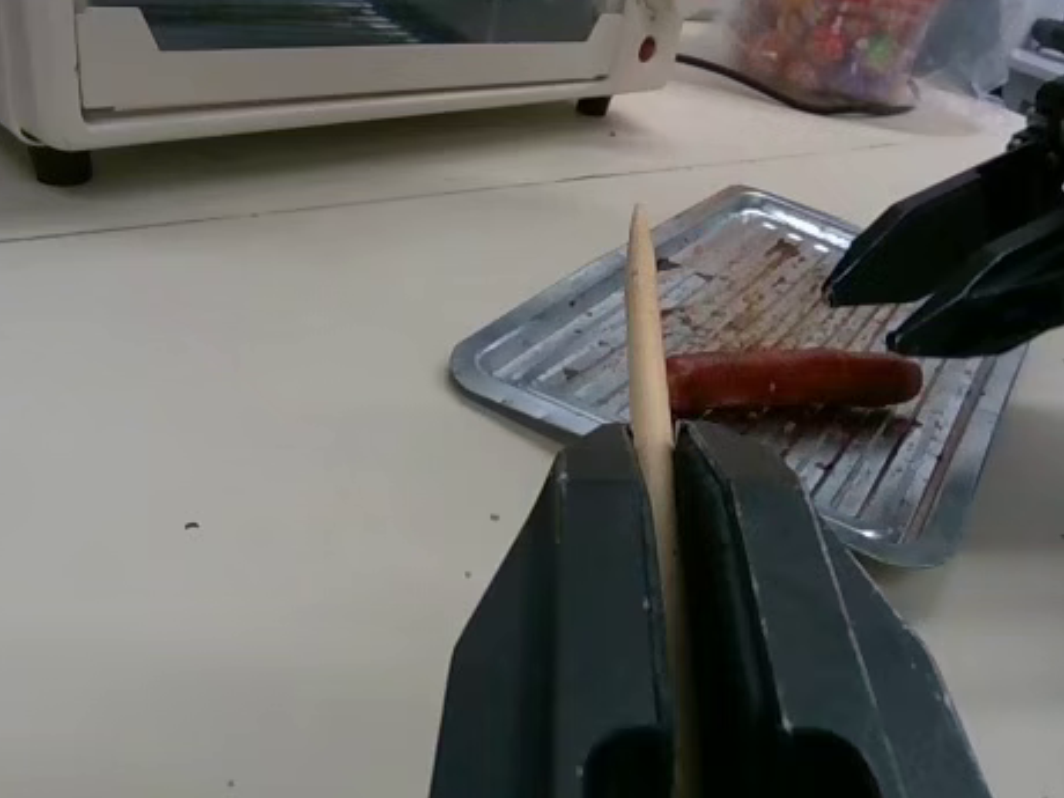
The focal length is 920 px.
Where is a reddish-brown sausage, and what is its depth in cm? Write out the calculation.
Location: (787, 380)
Edges: (793, 350), (795, 408)
Apparent size = √((795 − 793)² + (408 − 350)²) = 58 px
Actual size ≈ 1.6 cm
Depth = focal length × actual size ÷ apparent size = 920 × 1.6 ÷ 58 = 25.4 cm
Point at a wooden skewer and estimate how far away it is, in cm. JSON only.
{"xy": [641, 336], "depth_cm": 12.2}
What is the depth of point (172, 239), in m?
0.296
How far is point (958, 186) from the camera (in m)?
0.254
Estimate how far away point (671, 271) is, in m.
0.343
